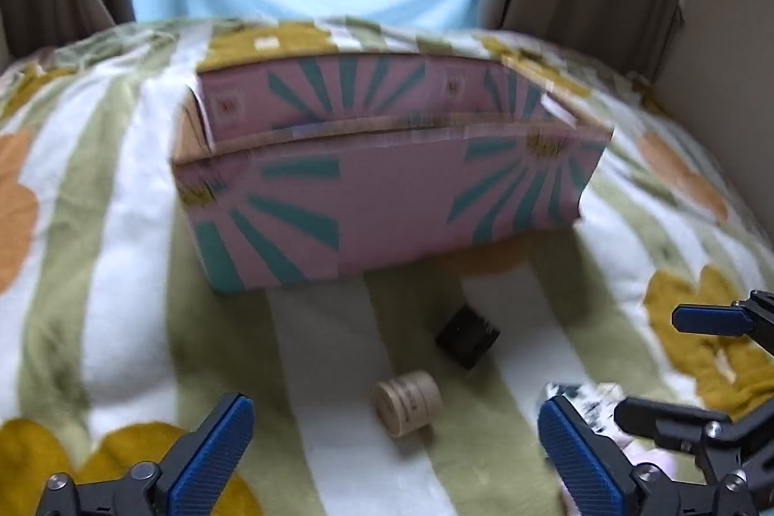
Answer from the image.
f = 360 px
Planning a pinch grasp: is the small tan roll at column 407, row 403 narrower than the 8.4cm finger gap? Answer: Yes.
How far away does the striped flower blanket at column 126, row 269 sit from the point where this was shot? Measure in cm. Roughly is fine. Answer: 20cm.
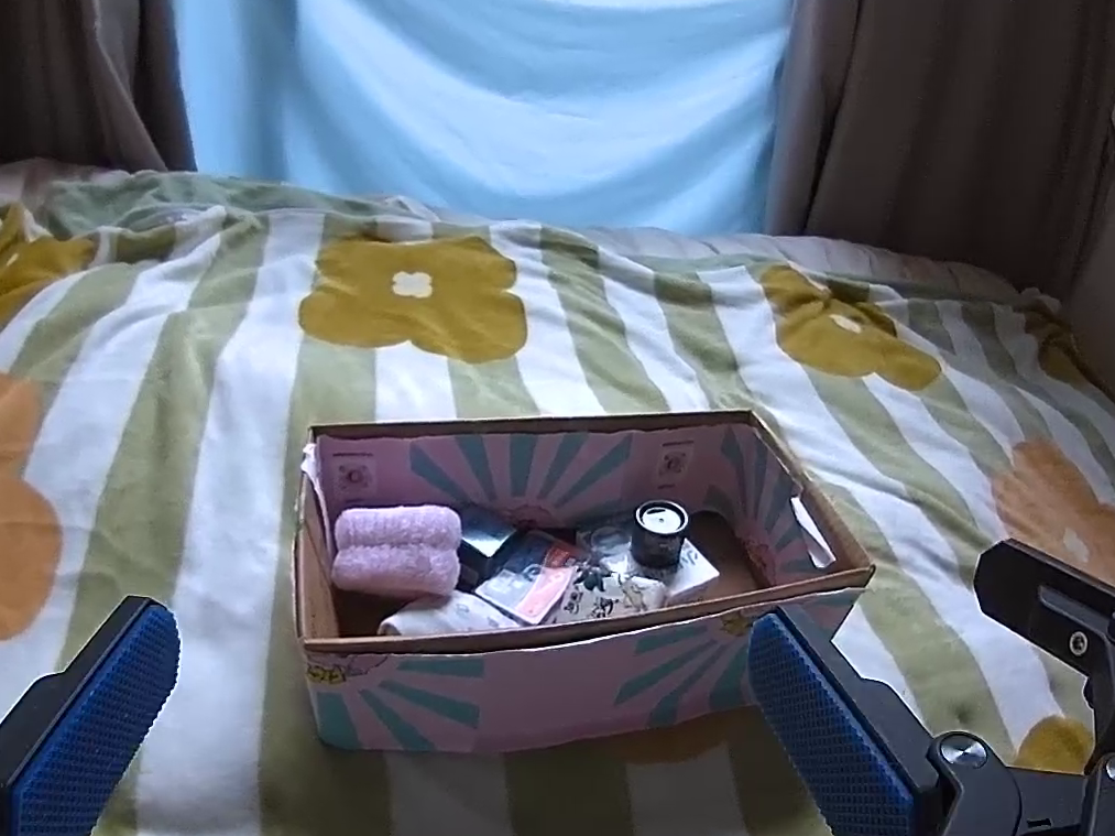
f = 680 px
Planning a pinch grasp: is the pink rolled towel at column 396, row 550 narrower than the 20cm finger gap? Answer: Yes.
How far away does the pink rolled towel at column 396, row 550 sit from the point where this was shot? Measure in cm. Roughly is fine. Answer: 39cm.
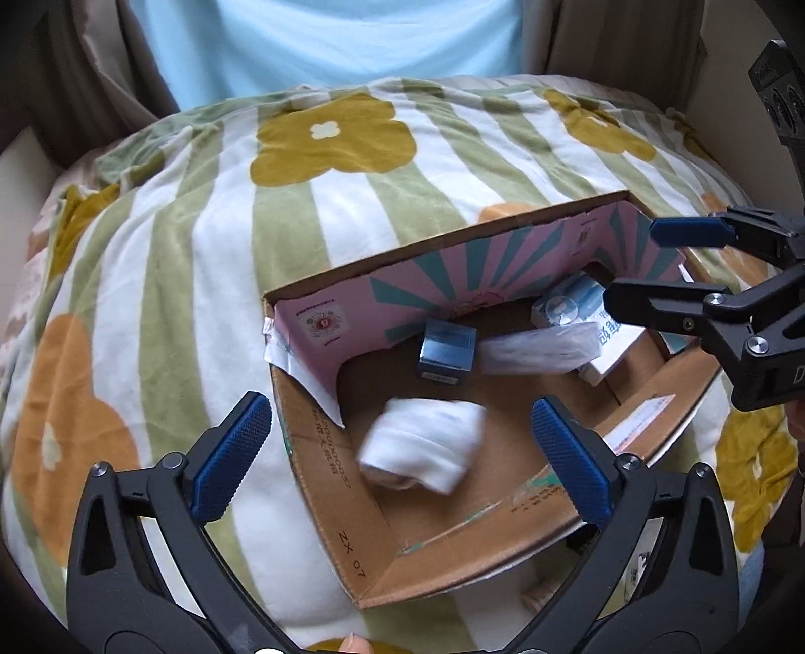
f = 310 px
Planning a pinch grasp: is the small grey-blue box at column 446, row 350 narrower than the 2cm finger gap? Answer: No.
How far away does the blurred white rolled sock at column 423, row 453 sit from the point where this was shot? Measure in cm. Roughly is fine. Answer: 17cm.
